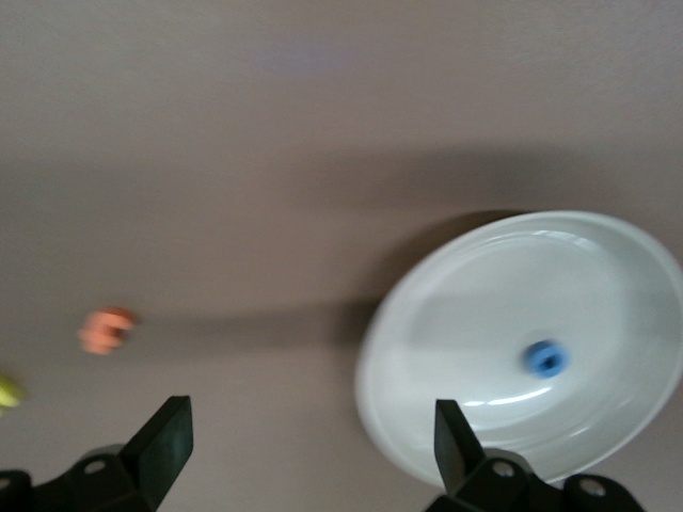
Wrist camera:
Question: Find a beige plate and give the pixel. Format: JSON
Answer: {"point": [448, 309]}

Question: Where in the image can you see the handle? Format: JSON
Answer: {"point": null}

